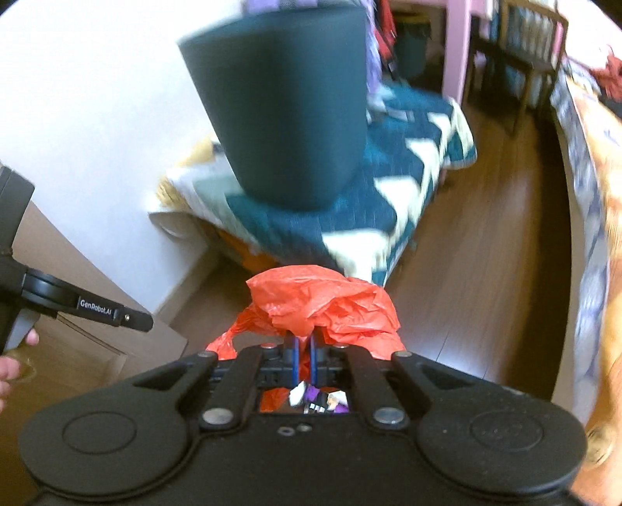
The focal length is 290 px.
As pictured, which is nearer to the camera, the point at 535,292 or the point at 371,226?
the point at 371,226

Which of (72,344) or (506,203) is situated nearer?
(72,344)

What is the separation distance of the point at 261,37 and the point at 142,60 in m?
0.398

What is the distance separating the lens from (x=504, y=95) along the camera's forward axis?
1270 millimetres

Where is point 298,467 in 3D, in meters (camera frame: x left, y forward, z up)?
(0.001, 0.042, -0.036)

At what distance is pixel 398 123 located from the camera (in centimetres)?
54.1

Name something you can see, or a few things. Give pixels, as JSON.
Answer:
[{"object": "orange plastic bag", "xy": [331, 308]}]

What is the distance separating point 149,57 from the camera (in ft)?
1.363

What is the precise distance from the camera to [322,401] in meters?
0.565

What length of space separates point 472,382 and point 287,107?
30.6 cm

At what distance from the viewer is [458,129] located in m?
0.654

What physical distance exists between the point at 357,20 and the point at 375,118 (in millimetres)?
307

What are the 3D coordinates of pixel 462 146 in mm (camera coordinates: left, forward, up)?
(-459, 705, 345)

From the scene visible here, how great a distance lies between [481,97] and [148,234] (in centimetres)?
182.6

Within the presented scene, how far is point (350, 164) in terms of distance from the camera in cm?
40.9

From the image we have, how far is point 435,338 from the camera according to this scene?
0.654m

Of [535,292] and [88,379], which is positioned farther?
[535,292]

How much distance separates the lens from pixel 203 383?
77 mm
